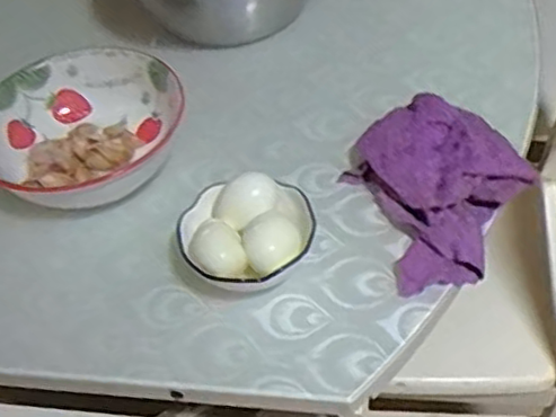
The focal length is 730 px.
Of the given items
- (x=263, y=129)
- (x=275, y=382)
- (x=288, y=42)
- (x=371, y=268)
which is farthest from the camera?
(x=288, y=42)

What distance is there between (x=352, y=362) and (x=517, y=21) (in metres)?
0.431

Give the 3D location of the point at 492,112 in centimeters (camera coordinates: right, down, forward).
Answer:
(19.2, -8.6, 64.9)

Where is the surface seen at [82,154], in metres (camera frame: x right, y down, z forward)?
(-0.167, -0.046, 0.634)

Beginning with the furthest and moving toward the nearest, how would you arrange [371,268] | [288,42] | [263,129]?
[288,42] → [263,129] → [371,268]

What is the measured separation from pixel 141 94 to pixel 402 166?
0.850 feet

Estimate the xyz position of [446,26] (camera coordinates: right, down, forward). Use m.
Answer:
(0.176, -0.191, 0.763)

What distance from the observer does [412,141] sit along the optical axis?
60.7 centimetres

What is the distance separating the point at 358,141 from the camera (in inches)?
25.51

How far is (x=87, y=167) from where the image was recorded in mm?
635

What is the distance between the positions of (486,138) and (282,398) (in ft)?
0.897

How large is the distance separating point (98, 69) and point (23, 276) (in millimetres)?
207

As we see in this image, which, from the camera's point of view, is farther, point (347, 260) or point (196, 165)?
point (196, 165)

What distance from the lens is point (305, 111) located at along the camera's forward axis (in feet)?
2.289

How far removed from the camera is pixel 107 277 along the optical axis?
590 millimetres

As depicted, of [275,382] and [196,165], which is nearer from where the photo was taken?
[275,382]

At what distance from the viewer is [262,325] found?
0.541 metres

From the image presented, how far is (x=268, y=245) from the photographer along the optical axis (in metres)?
0.526

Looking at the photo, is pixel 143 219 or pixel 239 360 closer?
pixel 239 360

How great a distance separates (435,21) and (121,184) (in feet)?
1.233

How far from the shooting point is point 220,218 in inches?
21.78

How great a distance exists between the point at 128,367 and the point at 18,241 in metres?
0.172

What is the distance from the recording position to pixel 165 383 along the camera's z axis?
515 millimetres
